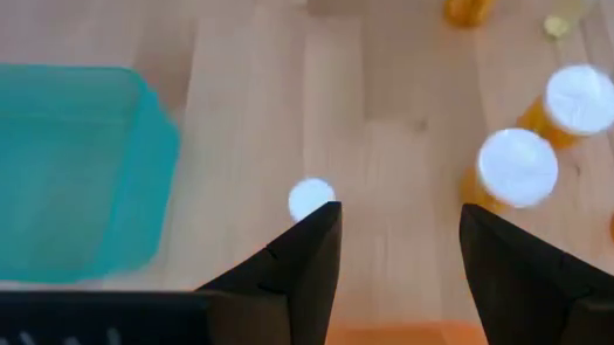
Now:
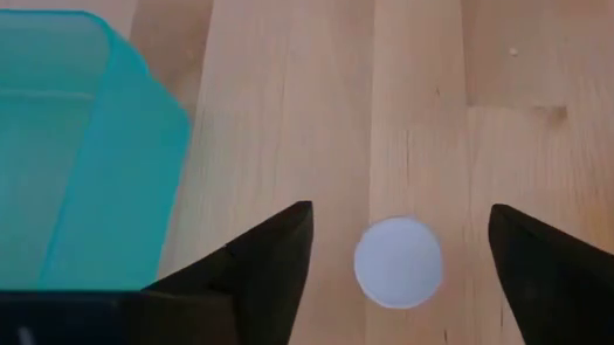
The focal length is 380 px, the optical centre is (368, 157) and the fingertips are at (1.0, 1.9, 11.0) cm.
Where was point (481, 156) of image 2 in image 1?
[373, 154]
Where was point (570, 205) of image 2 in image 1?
[428, 182]
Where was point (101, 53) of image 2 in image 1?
[131, 95]
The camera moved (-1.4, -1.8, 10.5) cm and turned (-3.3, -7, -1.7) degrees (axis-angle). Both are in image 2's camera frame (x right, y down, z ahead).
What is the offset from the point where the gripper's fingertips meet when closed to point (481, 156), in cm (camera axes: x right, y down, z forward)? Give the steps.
In image 1: (373, 154)
Lens distortion: small
Corrected for the turn = (373, 154) rotated by (3.3, 7, 1.7) degrees = (420, 133)
Disparity in x = 420 - 481 = -61 px
Pixels from centre = 420 - 368 = 52 px
Depth = (focal length * move right - pixels from centre * move ahead) / disparity = (380 * (-1.4) - 52 * 10.5) / (-61) = (-532 - 546) / (-61) = -1078 / (-61) = 17.7 cm
Right of the camera = (x - centre x) * depth / focal length = (481 - 368) * 17.7 / 380 = 5.3 cm
Down from the camera = (y - centre y) * depth / focal length = (156 - 157) * 17.7 / 380 = 0.0 cm
From the fingertips = (right, down, depth) - fingertips = (5.3, 0.0, 17.7) - (1.0, 1.9, 11.0) = (4.3, -1.9, 6.7) cm
Would the fingertips close on that exact spot? no
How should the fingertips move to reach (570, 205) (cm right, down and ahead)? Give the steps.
In image 1: (428, 182)
Lens distortion: small
Corrected for the turn = (428, 182) rotated by (3.3, 7, 1.7) degrees = (476, 163)
Disparity in x = 476 - 570 = -94 px
Pixels from centre = 476 - 368 = 108 px
Depth = (focal length * move right - pixels from centre * move ahead) / disparity = (380 * (-1.4) - 108 * 10.5) / (-94) = (-532 - 1134) / (-94) = -1666 / (-94) = 17.7 cm
Right of the camera = (x - centre x) * depth / focal length = (570 - 368) * 17.7 / 380 = 9.4 cm
Down from the camera = (y - centre y) * depth / focal length = (205 - 157) * 17.7 / 380 = 2.2 cm
From the fingertips = (right, down, depth) - fingertips = (9.4, 2.2, 17.7) - (1.0, 1.9, 11.0) = (8.4, 0.3, 6.7) cm
Would the fingertips close on that exact spot? no
